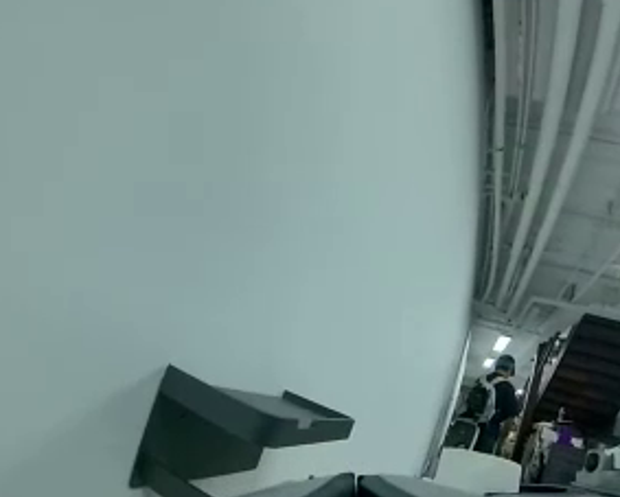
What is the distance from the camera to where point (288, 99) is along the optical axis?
0.289m

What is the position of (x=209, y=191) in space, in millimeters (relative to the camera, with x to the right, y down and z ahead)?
(-70, -41, 232)

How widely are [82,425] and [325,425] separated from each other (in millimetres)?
168

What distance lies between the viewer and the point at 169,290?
0.212 metres

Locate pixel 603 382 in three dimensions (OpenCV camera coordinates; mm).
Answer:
(3723, 1542, 3005)

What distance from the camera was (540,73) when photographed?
125.2 centimetres

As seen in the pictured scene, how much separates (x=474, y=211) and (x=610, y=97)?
90.7cm

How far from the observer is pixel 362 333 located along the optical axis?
1.753ft

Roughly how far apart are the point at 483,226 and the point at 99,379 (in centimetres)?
268.7

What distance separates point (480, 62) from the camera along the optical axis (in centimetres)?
126.2

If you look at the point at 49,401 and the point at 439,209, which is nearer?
the point at 49,401

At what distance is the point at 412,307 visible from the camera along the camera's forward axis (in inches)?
33.04

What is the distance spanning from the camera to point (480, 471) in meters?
0.180

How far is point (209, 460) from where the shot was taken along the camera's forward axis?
0.815 feet

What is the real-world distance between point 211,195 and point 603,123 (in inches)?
89.41

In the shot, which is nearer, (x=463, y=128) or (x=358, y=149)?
(x=358, y=149)

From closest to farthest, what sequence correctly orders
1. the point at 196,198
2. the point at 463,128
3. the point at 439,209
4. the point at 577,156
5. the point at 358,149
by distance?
the point at 196,198 < the point at 358,149 < the point at 439,209 < the point at 463,128 < the point at 577,156

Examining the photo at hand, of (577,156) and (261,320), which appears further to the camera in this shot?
(577,156)

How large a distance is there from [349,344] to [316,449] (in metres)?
0.175

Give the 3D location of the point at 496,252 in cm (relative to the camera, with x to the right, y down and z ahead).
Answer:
(153.5, -0.9, 250.8)

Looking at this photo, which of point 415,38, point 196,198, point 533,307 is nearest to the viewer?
point 196,198

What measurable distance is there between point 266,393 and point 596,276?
11.104ft

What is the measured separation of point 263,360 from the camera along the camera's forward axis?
30.8 centimetres
